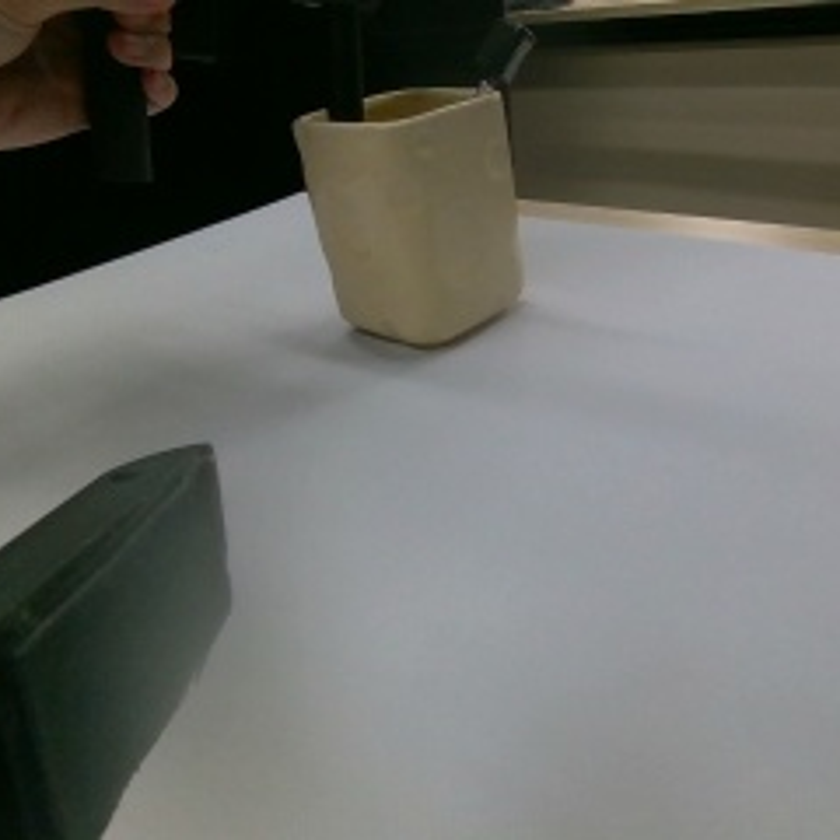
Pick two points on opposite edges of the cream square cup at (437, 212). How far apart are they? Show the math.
Real size ≈ 9.4 cm
Endpoints: (323, 240), (511, 195)
Size in pixels = √((511 - 323)² + (240 - 195)²) = 193 px
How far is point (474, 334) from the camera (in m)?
0.388
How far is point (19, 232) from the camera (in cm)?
76.5
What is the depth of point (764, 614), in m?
0.207
